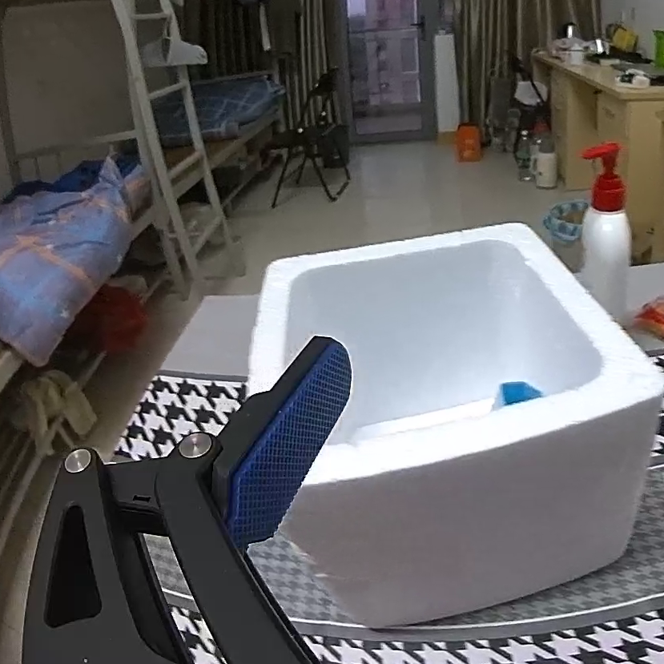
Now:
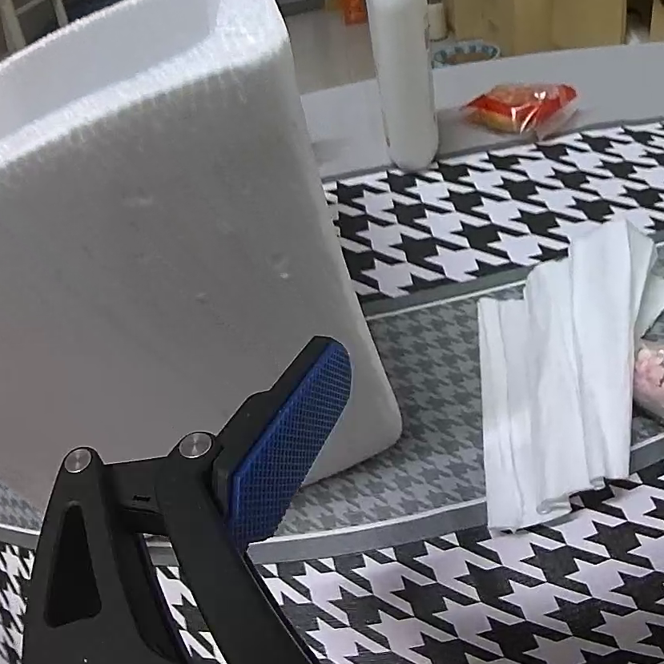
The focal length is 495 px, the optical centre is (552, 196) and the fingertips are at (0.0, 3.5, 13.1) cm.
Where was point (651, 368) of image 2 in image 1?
out of view
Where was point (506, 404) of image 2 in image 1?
out of view
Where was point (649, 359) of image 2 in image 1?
out of view
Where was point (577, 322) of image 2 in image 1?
out of view
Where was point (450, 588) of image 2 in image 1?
[651, 642]
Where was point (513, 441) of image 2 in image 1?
out of view
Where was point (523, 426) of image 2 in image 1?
out of view
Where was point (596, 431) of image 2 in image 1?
out of view
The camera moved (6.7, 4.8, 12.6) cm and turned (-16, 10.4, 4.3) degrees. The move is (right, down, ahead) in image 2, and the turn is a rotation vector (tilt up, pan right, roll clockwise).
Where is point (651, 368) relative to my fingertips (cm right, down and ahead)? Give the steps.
Same point in image 1: out of view, so can't triangulate
Depth by eye ≈ 17.5 cm
Right of the camera ≈ 3.7 cm
Down from the camera ≈ 6.5 cm
From the fingertips = (right, down, depth) − fingertips = (3.7, 6.5, 17.5) − (0.0, 3.5, 13.1) = (3.7, 3.0, 4.4) cm
Between the fingers? no
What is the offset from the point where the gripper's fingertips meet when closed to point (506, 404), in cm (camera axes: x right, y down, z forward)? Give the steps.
Same point in image 1: out of view, so can't triangulate
Depth by eye ≈ 19.0 cm
Right of the camera ≈ -1.9 cm
Down from the camera ≈ 8.6 cm
From the fingertips = (right, down, depth) − fingertips = (-1.9, 8.6, 19.0) − (0.0, 3.5, 13.1) = (-1.9, 5.1, 5.9) cm
Between the fingers? no
